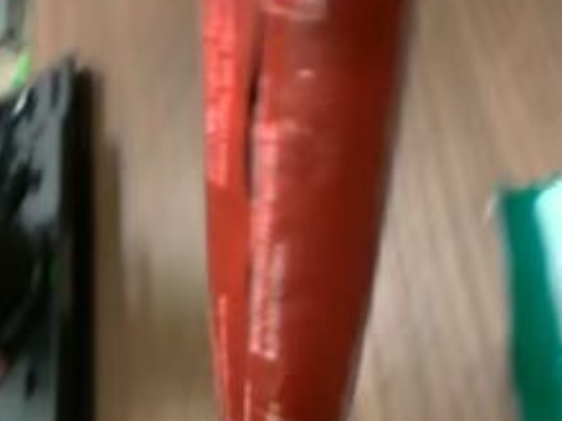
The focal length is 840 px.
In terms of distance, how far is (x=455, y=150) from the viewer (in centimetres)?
31.5

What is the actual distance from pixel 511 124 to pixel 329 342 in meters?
0.249

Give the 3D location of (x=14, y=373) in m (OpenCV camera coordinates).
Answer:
(-0.120, 0.073, 0.372)

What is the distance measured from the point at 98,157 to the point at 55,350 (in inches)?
4.97

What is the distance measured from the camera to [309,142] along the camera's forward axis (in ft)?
0.219

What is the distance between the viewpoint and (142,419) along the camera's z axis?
352 mm

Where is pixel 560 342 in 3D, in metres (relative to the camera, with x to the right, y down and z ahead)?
(0.082, 0.039, 0.243)

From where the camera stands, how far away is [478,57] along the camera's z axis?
32.7 cm

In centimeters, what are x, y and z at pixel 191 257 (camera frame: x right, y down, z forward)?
(-4.0, 2.1, 37.5)

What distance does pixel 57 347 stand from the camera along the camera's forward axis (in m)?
0.361

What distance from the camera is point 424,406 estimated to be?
279 mm

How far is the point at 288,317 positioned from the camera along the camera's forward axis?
7.2cm

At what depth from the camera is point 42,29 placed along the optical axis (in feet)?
1.802

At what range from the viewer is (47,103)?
456 mm

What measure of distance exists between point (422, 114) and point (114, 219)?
171mm

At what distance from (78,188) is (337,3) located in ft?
1.256
